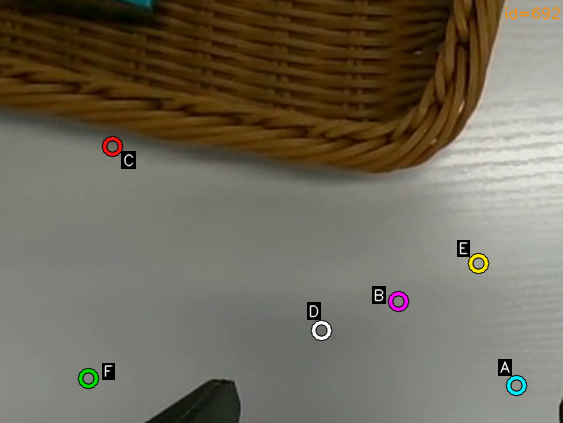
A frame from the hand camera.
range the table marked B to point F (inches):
5.3
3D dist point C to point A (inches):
7.6
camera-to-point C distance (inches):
12.3
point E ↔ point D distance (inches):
2.8
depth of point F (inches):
12.5
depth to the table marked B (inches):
11.5
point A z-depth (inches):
11.1
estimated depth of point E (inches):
11.2
